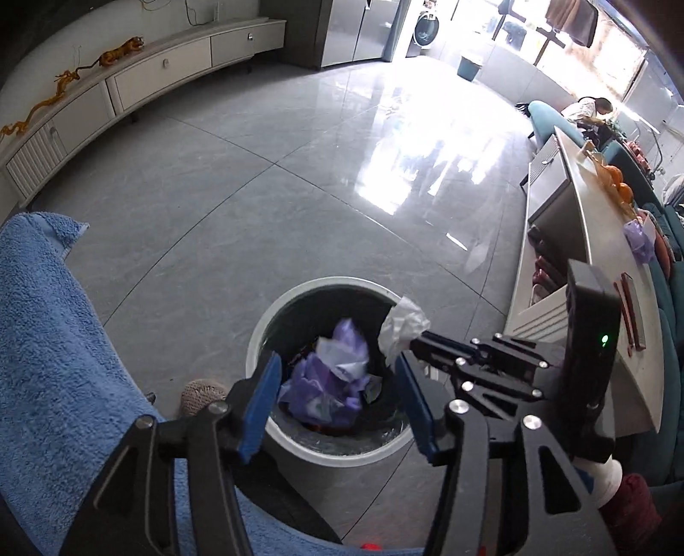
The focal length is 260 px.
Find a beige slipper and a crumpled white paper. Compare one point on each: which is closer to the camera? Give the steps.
Beige slipper: at (201, 394), depth ≈ 43.1 cm
Crumpled white paper: at (402, 327), depth ≈ 20.7 cm
Comparison: 20.7 < 43.1
Closer: crumpled white paper
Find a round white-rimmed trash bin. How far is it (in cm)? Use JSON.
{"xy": [342, 458], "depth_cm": 26.0}
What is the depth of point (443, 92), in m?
1.560
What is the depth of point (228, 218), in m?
0.683
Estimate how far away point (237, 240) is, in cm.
65.8
